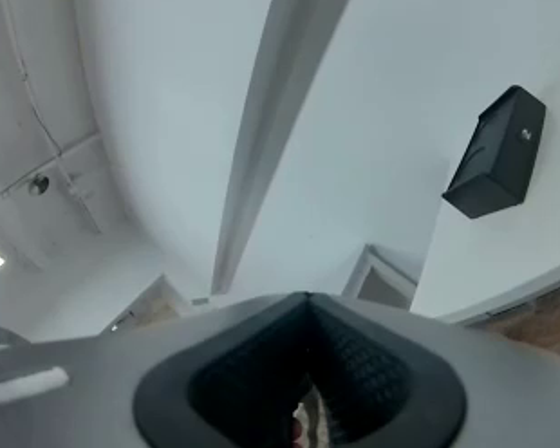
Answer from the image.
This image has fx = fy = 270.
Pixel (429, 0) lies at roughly 48.0 centimetres from the camera.
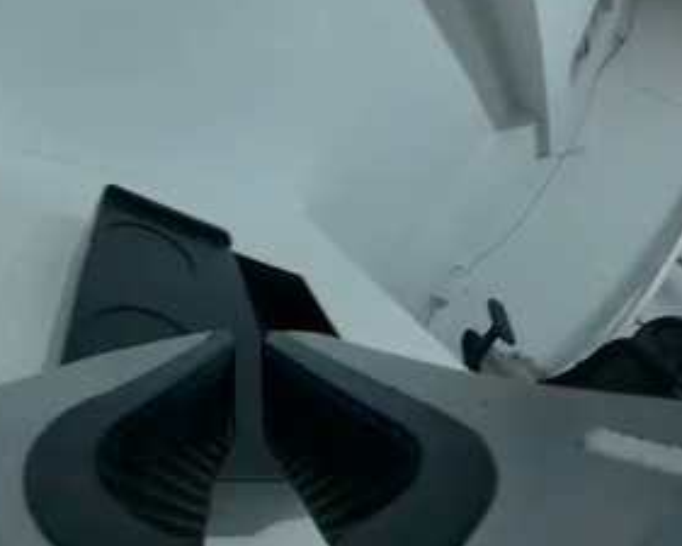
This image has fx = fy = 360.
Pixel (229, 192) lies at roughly 60.5 centimetres from the camera.
